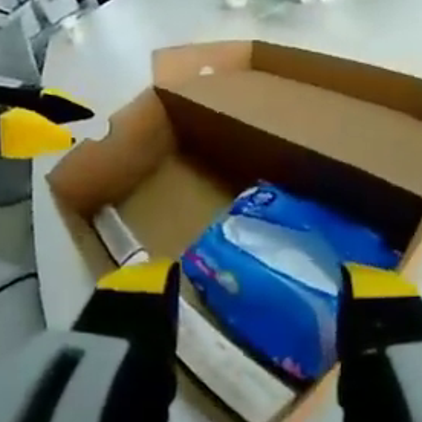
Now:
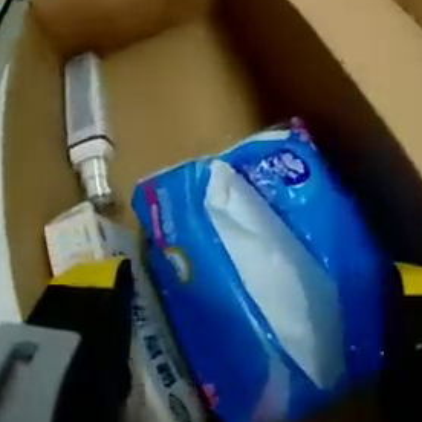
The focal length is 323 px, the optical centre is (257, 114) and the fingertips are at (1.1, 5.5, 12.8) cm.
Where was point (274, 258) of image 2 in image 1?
[284, 250]
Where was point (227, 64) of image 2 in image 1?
[202, 176]
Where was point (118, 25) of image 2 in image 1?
[117, 179]
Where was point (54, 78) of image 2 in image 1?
[90, 230]
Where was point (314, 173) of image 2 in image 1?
[280, 195]
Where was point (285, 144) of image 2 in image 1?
[258, 190]
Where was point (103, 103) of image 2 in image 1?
[131, 231]
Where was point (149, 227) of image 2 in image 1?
[198, 274]
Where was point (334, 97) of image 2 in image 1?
[281, 156]
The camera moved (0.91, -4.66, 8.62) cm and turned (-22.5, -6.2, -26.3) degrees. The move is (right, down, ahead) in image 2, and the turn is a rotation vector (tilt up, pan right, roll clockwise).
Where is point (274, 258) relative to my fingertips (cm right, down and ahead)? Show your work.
Match in image 1: (284, 250)
Lens distortion: large, but it mostly cancels out here
Corrected for the turn = (284, 250) rotated by (22.5, 6.2, 26.3) degrees = (284, 126)
Parallax in y = 126 - 258 = -132 px
Pixels from centre = 126 - 114 = 12 px
Depth = (focal length * move down - pixels from centre * move ahead) / parallax = (323 * (-4.66) - 12 * 8.62) / (-132) = (-1505.18 - 103.44) / (-132) = -1608.62 / (-132) = 12.2 cm
Right of the camera ~ 0.7 cm
Down from the camera ~ 5.8 cm
From the fingertips = (right, down, depth) - fingertips = (0.7, 5.8, 12.2) - (1.1, 5.5, 12.8) = (-0.4, 0.3, -0.6) cm
Would the fingertips close on that exact spot? yes
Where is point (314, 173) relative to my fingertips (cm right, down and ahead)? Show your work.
Match in image 1: (280, 195)
Lens distortion: small
Corrected for the turn = (280, 195) rotated by (22.5, 6.2, 26.3) degrees = (304, 80)
Parallax in y = 80 - 173 = -93 px
Pixels from centre = 80 - 114 = -34 px
Depth = (focal length * move down - pixels from centre * move ahead) / parallax = (323 * (-4.66) - (-34) * 8.62) / (-93) = (-1505.18 - (-293.08)) / (-93) = -1212.1 / (-93) = 13.0 cm
Right of the camera = (x - centre x) * depth / focal length = (314 - 257) * 13.0 / 323 = 2.3 cm
Down from the camera = (y - centre y) * depth / focal length = (173 - 114) * 13.0 / 323 = 2.4 cm
From the fingertips = (right, down, depth) - fingertips = (2.3, 2.4, 13.0) - (1.1, 5.5, 12.8) = (1.2, -3.1, 0.2) cm
Would the fingertips close on that exact spot? no
